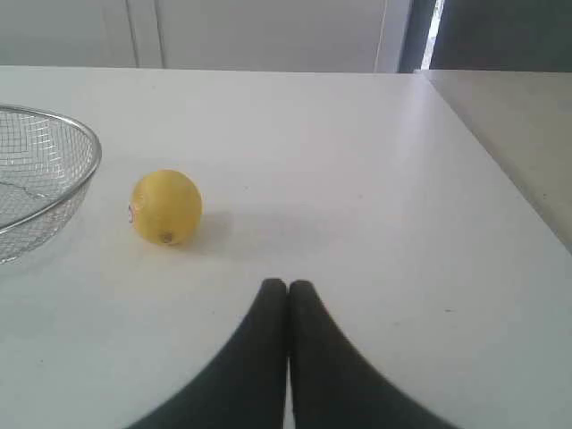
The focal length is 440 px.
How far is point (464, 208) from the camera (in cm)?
42.9
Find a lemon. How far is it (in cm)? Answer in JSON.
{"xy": [166, 206], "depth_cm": 33.7}
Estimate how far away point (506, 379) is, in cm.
28.2
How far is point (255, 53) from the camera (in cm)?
111.2
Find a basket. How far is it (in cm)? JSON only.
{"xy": [45, 178], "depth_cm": 42.3}
